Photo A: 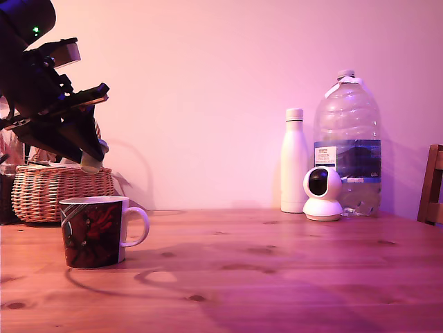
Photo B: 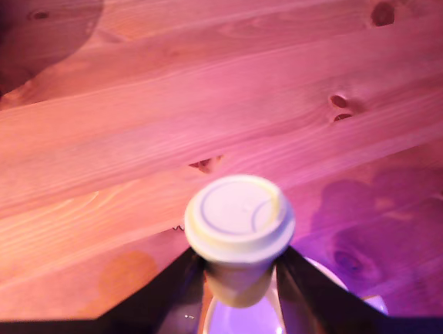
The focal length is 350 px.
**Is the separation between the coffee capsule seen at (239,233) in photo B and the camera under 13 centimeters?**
yes

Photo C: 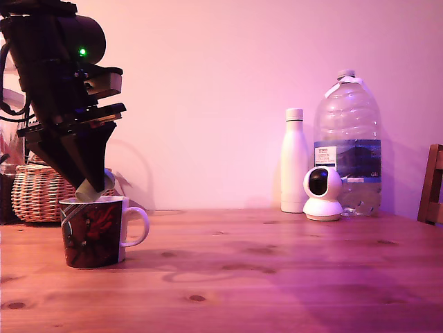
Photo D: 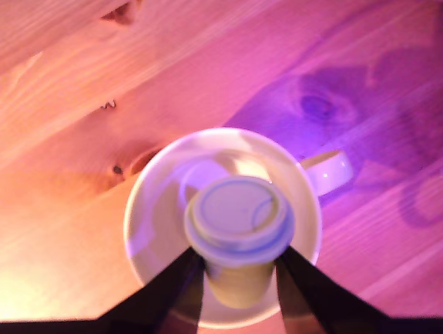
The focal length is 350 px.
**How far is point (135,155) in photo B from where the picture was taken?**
I'd estimate 28.3 centimeters.

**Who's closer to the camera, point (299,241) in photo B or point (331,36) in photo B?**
Point (299,241) in photo B.

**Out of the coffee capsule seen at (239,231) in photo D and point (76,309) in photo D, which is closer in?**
The coffee capsule seen at (239,231) in photo D is the nearer one.

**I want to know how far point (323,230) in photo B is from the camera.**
Maybe 27.4 centimeters.

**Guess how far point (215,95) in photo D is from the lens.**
21.9 centimeters or so.

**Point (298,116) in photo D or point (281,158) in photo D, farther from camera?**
Point (298,116) in photo D is deeper.

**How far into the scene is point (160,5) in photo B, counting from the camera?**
About 35.7 centimeters.

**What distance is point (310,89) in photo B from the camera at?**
About 33.2 centimeters from the camera.

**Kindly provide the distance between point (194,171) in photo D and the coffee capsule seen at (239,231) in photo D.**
My estimate is 10.9 centimeters.

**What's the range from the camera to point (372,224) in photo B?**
The camera is 28.0 centimeters from point (372,224) in photo B.

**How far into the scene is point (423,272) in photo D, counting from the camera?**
22.4 centimeters or so.

